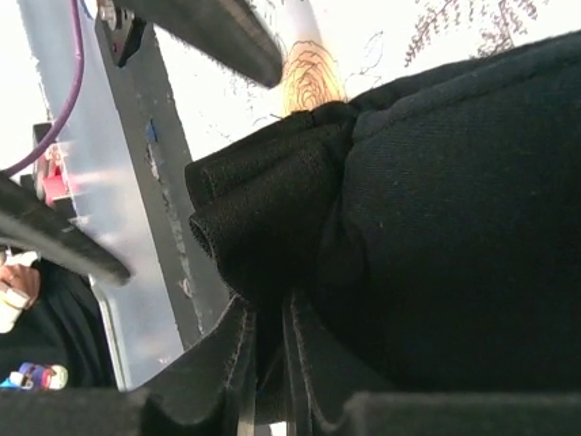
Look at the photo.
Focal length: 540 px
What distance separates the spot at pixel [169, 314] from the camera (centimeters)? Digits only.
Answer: 39
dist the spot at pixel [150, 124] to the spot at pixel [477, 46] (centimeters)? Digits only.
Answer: 25
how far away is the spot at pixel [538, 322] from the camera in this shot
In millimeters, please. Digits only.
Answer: 101
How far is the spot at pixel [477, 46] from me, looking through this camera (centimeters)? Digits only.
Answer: 11
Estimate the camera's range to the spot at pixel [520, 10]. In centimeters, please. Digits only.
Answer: 10
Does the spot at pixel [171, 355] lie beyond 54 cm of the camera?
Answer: no
